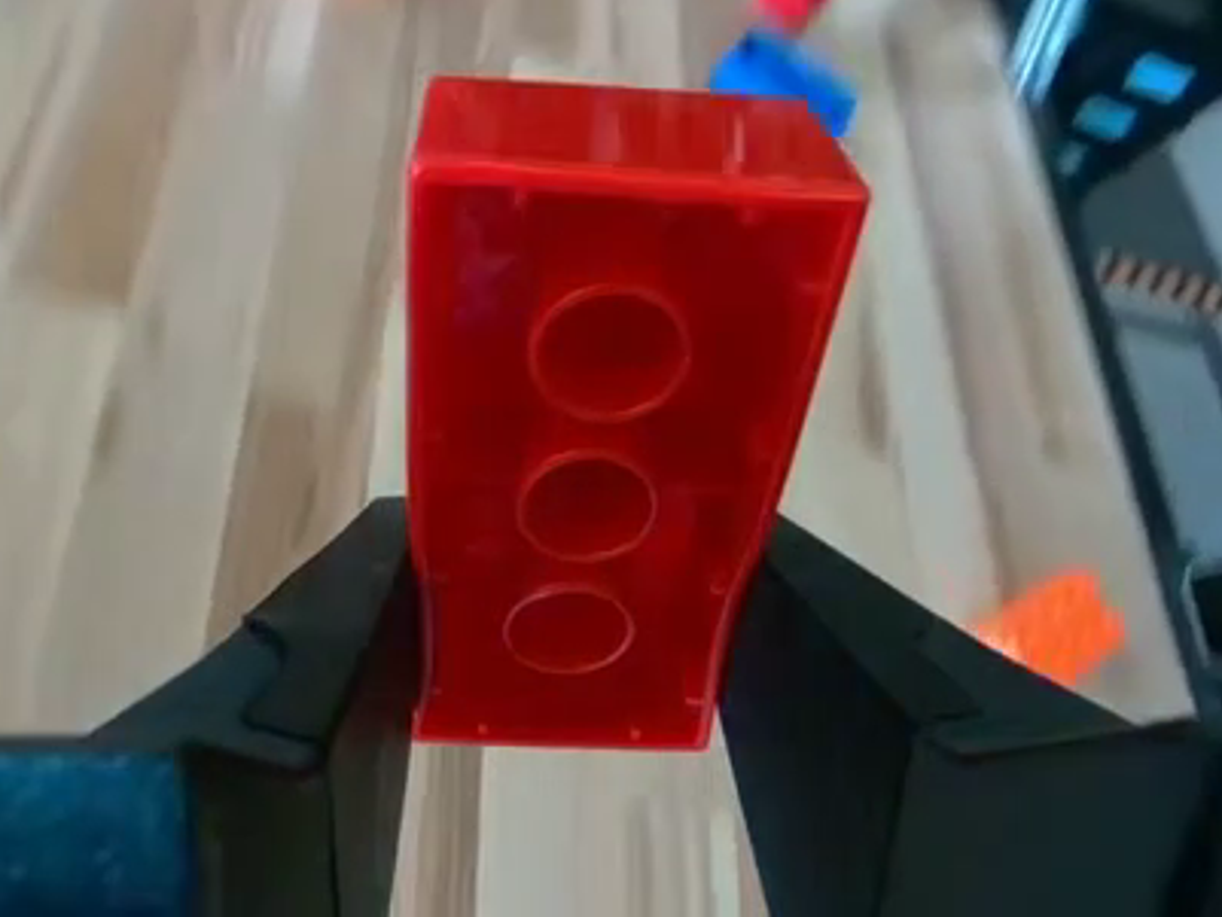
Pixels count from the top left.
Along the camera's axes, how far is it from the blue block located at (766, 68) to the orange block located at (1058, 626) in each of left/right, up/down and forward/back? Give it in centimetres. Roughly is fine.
right 9, down 24, back 8
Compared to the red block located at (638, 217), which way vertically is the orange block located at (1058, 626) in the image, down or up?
down
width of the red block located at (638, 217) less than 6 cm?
Yes
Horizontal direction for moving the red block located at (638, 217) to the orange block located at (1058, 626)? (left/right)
right
